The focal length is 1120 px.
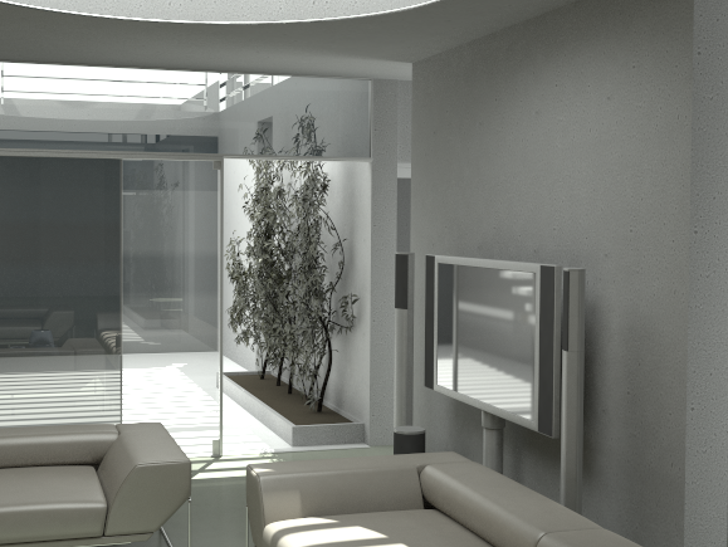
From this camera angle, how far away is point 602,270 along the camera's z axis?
5019 millimetres

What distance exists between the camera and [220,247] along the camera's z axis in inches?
306

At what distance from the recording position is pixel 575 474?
4.65 m

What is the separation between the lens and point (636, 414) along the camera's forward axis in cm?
476

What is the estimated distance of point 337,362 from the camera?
9.01 meters

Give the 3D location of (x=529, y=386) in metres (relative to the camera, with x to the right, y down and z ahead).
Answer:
(0.78, 0.53, 5.22)

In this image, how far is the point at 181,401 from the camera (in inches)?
305

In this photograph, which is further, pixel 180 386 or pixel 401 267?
pixel 180 386

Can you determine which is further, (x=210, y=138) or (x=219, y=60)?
(x=210, y=138)

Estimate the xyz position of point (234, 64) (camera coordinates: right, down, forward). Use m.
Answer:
(-0.87, -1.40, 7.46)

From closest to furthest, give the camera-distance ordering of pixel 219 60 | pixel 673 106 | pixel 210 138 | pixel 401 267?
1. pixel 673 106
2. pixel 401 267
3. pixel 219 60
4. pixel 210 138

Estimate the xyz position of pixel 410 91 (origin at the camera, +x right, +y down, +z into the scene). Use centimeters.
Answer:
(34, -135, 824)

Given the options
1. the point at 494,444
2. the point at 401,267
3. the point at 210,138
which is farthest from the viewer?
the point at 210,138

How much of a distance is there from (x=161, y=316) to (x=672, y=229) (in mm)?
4162

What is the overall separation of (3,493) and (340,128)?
3.94 metres

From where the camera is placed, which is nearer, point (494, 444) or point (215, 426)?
point (494, 444)

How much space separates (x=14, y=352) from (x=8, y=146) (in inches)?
53.8

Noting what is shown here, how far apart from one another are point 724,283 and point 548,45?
65.1 inches

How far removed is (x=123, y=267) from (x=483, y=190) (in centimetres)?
270

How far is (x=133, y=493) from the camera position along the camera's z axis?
16.3ft

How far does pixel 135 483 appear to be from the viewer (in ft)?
16.3

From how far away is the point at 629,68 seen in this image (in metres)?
4.79

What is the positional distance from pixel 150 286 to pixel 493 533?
4.05 metres
